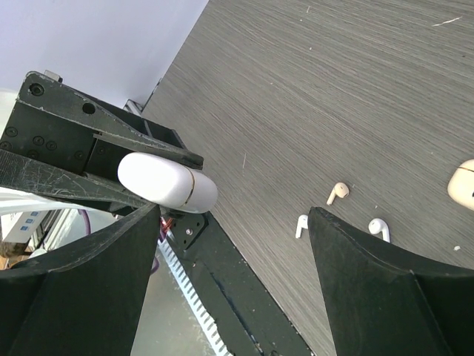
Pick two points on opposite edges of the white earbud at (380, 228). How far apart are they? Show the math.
True span ≈ 2.1 cm
Edge pixels: (369, 223), (388, 232)
Apparent span = √((388 − 369)² + (232 − 223)²) = 21 px
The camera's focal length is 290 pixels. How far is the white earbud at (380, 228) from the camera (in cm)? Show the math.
Depth = focal length × true span ÷ apparent span = 290 × 2.1 ÷ 21 = 29.0 cm
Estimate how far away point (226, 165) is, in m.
0.466
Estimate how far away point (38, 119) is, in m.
0.187
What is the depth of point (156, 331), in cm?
49.2
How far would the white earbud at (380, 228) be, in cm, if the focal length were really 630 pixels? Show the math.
Depth = focal length × true span ÷ apparent span = 630 × 2.1 ÷ 21 = 63.0 cm
